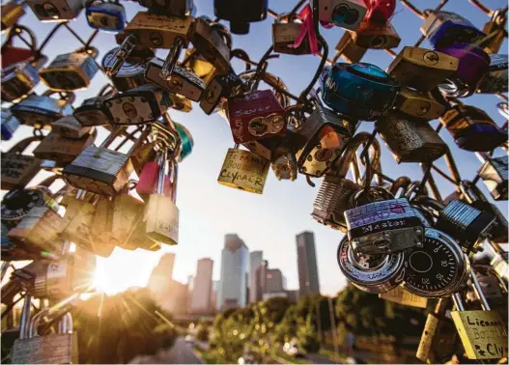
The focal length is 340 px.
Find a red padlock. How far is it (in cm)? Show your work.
Pixel: (256, 116)
Edges: (228, 119), (284, 114)
Size in the image = √((284 - 228)² + (119 - 114)²) = 56 px
Physical size ≈ 3.6 cm
Distance from the camera = focal length × physical size / size in the image = 340 × 3.6 / 56 = 21.9 cm
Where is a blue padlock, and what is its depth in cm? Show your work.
Pixel: (359, 91)
Edges: (322, 84), (395, 97)
Size in the image = √((395 - 322)² + (97 - 84)²) = 74 px
Physical size ≈ 4.7 cm
Distance from the camera = focal length × physical size / size in the image = 340 × 4.7 / 74 = 21.6 cm
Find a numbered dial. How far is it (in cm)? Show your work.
Pixel: (436, 266)
Edges: (421, 295), (449, 237)
Size in the image = √((449 - 421)² + (295 - 237)²) = 64 px
Physical size ≈ 4.2 cm
Distance from the camera = focal length × physical size / size in the image = 340 × 4.2 / 64 = 22.3 cm
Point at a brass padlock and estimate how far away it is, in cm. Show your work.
Pixel: (422, 68)
Edges: (387, 69), (457, 67)
Size in the image = √((457 - 387)² + (69 - 67)²) = 70 px
Physical size ≈ 4.7 cm
Distance from the camera = focal length × physical size / size in the image = 340 × 4.7 / 70 = 22.8 cm
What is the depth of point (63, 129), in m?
0.320
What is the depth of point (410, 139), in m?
0.228
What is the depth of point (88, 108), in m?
0.252
